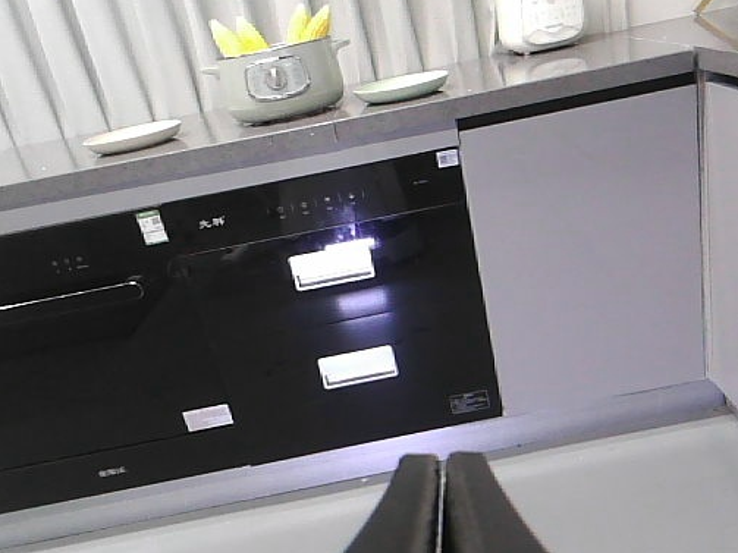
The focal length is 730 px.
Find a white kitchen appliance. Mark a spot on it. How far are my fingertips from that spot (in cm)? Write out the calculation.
Where the fingertips would meet: pixel (442, 510), depth: about 12.0 cm
White kitchen appliance: pixel (536, 24), depth: about 171.5 cm
Forward = object depth - fingertip depth = 171.5 - 12.0 = 159.5 cm
Right of the fingertips: about 22.0 cm
Down from the fingertips: about -74.3 cm
Distance = sqrt(forward^2 + right^2 + down^2) = sqrt(159.5^2 + 22.0^2 + (-74.3)^2) = 177.3 cm
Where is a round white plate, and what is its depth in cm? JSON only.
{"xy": [151, 134], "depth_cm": 145.3}
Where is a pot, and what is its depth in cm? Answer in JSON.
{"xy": [278, 82], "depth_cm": 140.1}
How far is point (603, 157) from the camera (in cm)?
142.6
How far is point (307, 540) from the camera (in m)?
1.627
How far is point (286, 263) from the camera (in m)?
1.475
